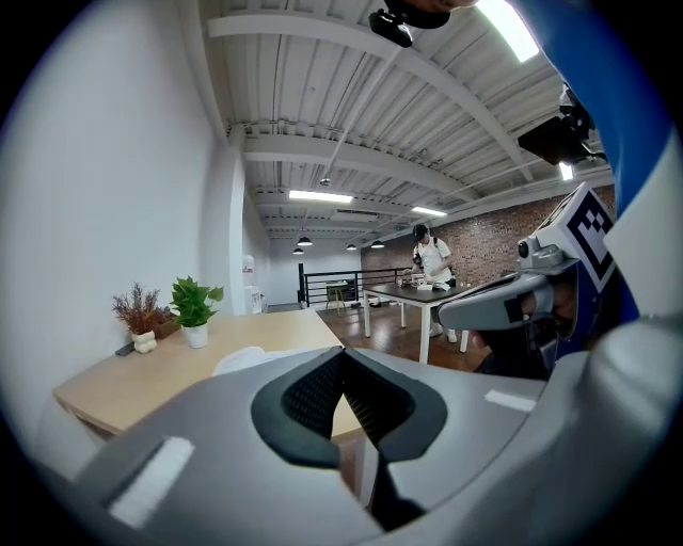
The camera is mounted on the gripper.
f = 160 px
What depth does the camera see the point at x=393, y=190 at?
Approximately 376.2 centimeters.

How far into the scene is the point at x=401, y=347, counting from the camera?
Approximately 189.3 centimeters.

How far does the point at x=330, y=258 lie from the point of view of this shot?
Approximately 543.0 centimeters.

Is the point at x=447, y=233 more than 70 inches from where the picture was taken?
Yes.

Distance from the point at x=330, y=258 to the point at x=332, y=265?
Approximately 23.1 centimeters.

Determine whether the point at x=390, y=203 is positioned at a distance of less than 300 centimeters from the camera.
No.

